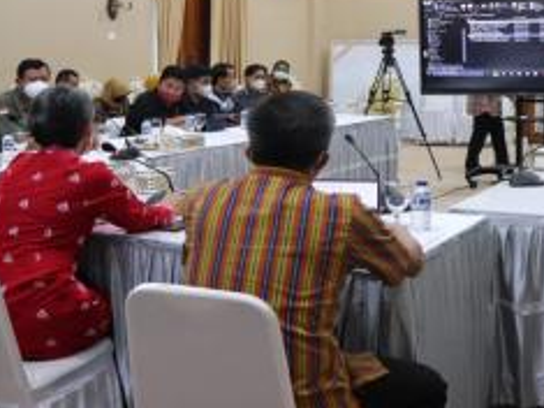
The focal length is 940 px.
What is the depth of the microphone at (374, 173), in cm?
282.6
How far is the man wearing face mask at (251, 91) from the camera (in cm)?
798.2
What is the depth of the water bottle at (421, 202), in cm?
265.1
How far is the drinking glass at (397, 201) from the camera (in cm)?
280.9
